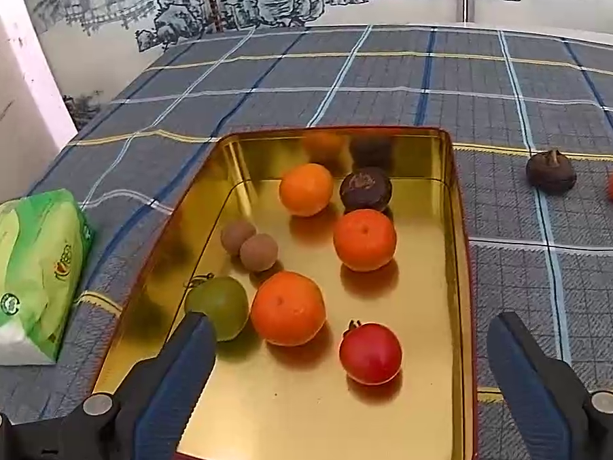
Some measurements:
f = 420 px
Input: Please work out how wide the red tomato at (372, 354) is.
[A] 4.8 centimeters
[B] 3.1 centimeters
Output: [B]
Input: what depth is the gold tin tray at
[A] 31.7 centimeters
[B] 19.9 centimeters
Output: [B]
